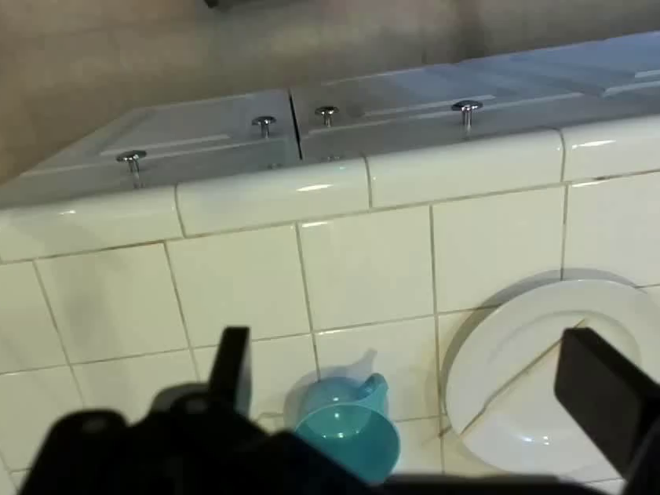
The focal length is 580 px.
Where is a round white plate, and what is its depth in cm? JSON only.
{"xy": [527, 438], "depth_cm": 55.9}
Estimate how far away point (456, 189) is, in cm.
47.0
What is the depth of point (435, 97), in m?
0.74
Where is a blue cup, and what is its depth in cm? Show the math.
Position in the image: (346, 426)
Edges: (310, 385), (399, 446)
Apparent size = sqrt((399 - 310)^2 + (446 - 385)^2) = 108 px
Actual size: about 9.5 cm
Depth = focal length * actual size / apparent size = 580 * 9.5 / 108 = 51.0 cm
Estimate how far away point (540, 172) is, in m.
0.46
